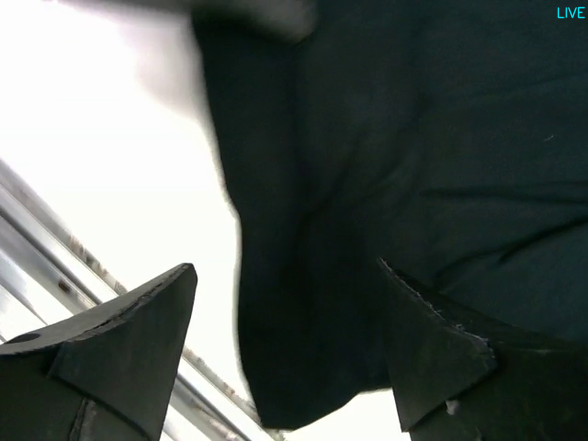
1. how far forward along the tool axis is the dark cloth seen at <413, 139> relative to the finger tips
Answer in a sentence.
The forward offset of the dark cloth seen at <413, 139> from the gripper's fingertips along the gripper's pointing direction is 6.4 cm.
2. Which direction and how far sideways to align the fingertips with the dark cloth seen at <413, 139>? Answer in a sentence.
The horizontal offset in the image from the tool tip to the dark cloth seen at <413, 139> is 6.3 cm right.
